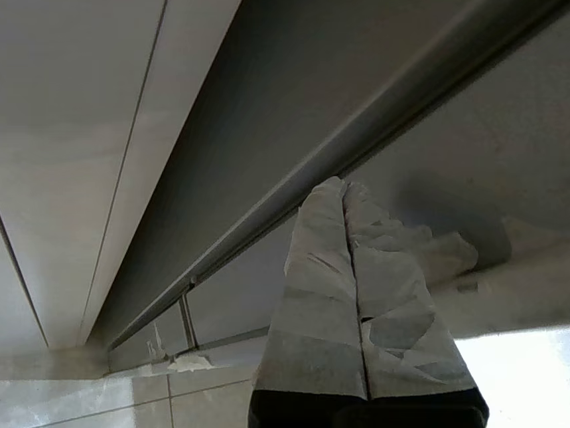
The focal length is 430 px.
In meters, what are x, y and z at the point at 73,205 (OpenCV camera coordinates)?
(-0.149, -0.006, 0.311)

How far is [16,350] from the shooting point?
0.903 metres

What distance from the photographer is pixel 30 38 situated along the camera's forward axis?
17.2 centimetres

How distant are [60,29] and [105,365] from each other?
3.199 feet

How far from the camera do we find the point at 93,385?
972 mm

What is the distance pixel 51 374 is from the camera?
3.109 ft

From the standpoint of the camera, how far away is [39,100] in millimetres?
205

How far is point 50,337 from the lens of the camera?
0.827 meters

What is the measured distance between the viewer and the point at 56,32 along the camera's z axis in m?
0.171

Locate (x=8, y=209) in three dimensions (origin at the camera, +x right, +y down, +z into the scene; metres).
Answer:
(-0.195, -0.003, 0.311)

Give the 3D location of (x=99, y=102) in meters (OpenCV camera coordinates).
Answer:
(-0.088, -0.053, 0.210)

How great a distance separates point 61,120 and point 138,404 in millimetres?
941

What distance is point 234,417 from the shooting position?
106.8cm

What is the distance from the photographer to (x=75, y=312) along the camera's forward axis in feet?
2.112
